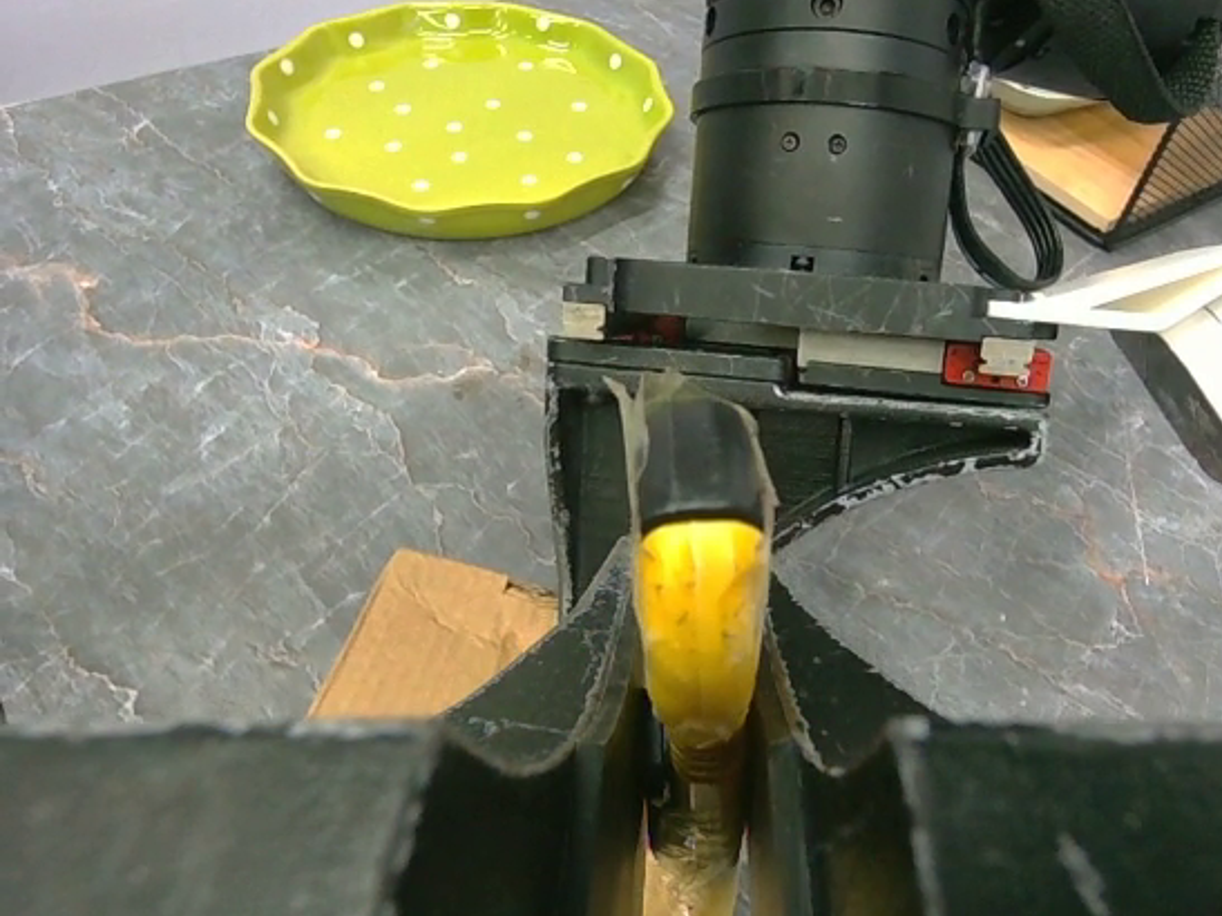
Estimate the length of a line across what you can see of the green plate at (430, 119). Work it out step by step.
Physical span ≈ 18.9 cm
Opposite edges: (246, 120), (669, 120)
Span in pixels = 669 - 246 = 423 px
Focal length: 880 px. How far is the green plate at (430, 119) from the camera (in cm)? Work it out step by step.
Depth = focal length * physical span / span in pixels = 880 * 18.9 / 423 = 39.3 cm
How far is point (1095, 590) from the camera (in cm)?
29.4
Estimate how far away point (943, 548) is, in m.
0.299
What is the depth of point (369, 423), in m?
0.309
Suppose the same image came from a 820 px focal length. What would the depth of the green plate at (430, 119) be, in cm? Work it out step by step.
Depth = focal length * physical span / span in pixels = 820 * 18.9 / 423 = 36.6 cm
